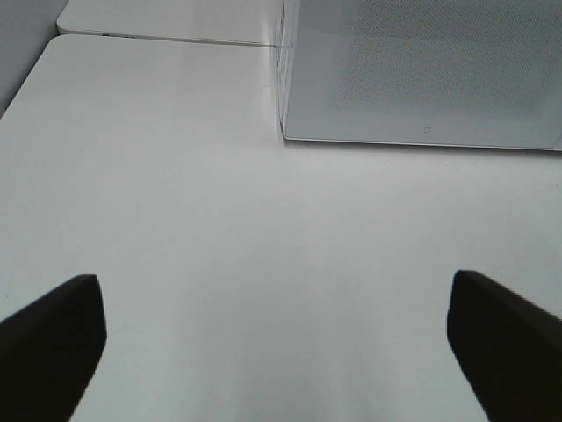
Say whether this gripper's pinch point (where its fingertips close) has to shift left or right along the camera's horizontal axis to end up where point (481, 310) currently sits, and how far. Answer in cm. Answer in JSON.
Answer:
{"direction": "right", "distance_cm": 4.9}

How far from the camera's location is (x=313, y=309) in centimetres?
37.9

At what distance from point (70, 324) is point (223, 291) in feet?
0.952

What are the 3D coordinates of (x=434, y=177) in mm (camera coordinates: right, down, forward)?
(175, -17, 493)

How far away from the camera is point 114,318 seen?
36.3 centimetres

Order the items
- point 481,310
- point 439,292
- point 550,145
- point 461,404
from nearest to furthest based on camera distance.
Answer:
point 481,310
point 461,404
point 439,292
point 550,145

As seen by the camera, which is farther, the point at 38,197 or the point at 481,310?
the point at 38,197

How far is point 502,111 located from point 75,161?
47.2 cm

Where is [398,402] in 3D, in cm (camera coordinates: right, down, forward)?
(9.0, 15.9, 33.1)

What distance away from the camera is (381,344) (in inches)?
14.21

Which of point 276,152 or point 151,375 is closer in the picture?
point 151,375

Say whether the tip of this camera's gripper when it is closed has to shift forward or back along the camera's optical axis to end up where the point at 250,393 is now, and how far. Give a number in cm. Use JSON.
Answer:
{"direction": "forward", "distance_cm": 20.8}

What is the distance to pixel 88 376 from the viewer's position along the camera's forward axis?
0.111 meters

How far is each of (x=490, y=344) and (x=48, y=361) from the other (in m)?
0.099

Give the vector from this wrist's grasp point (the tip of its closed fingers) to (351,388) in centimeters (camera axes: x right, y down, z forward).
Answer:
(5.6, 11.9, 21.5)

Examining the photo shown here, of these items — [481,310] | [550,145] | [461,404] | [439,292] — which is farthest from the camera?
[550,145]

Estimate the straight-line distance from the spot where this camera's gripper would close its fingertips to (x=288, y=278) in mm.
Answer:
282

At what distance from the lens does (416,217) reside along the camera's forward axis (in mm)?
452

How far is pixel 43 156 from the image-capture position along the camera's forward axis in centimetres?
48.8

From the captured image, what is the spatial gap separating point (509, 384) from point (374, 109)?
1.321ft

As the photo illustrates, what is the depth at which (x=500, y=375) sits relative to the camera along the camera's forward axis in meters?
0.099

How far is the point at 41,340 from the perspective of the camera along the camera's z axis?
0.091 metres

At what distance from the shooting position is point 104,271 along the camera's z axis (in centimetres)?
39.3

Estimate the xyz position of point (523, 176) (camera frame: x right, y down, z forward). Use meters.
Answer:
(0.279, -0.018, 0.499)

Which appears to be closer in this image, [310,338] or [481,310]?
[481,310]

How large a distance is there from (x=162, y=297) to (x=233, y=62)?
383 mm

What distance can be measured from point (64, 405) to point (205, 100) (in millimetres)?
506
